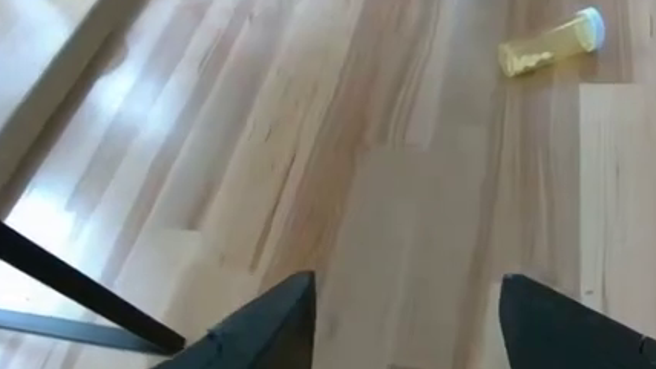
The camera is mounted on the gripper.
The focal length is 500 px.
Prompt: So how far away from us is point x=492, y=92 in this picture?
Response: 31.3cm

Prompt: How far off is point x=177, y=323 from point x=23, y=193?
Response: 18.0cm

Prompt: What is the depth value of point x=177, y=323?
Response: 27.7cm

